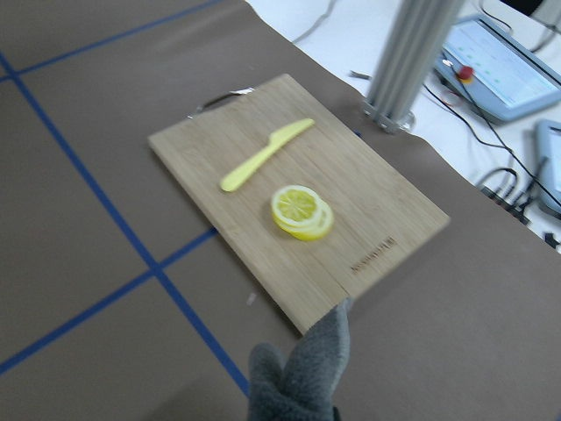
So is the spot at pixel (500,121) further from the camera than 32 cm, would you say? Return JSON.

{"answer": true}

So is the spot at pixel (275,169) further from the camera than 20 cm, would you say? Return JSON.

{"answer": true}

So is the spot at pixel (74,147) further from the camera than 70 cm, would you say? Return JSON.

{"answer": false}

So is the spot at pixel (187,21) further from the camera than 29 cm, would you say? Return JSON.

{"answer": true}

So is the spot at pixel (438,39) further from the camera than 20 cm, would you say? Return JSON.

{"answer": true}

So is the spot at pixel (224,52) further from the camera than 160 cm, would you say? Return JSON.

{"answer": false}

